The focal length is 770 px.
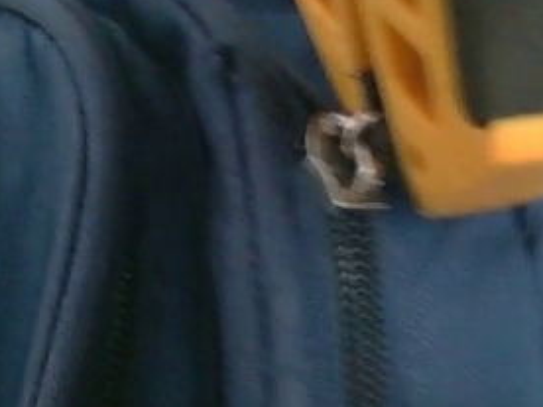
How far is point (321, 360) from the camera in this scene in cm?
11.4

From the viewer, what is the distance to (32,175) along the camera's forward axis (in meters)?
0.119

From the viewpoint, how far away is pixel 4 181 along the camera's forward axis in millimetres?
120

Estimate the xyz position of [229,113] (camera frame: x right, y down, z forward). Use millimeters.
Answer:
(-6, -14, 119)

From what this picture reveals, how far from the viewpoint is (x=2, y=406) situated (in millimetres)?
114

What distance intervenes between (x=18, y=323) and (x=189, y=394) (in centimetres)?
2.8

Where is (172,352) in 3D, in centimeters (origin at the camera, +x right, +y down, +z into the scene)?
(-1.5, 2.3, 12.0)

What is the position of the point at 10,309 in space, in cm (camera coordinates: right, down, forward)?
(-3.9, 1.6, 11.7)

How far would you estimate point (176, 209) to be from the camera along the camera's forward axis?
0.398 feet

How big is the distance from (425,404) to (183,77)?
64mm

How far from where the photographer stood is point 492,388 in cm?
12.5

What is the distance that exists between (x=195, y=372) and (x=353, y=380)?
0.024 m

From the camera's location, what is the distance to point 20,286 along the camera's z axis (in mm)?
117

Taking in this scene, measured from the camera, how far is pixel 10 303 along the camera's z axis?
11.7 centimetres

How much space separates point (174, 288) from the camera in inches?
4.76
